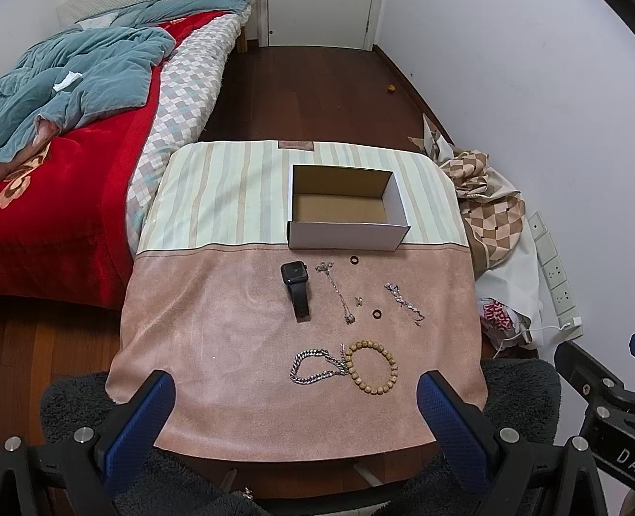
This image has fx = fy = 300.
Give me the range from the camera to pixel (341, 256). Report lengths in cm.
46.2 cm
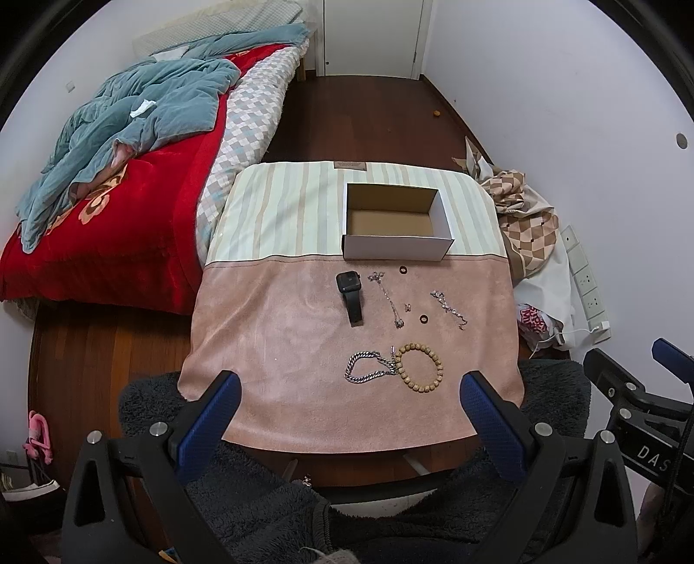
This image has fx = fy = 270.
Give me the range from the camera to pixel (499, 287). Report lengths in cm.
44.4 cm
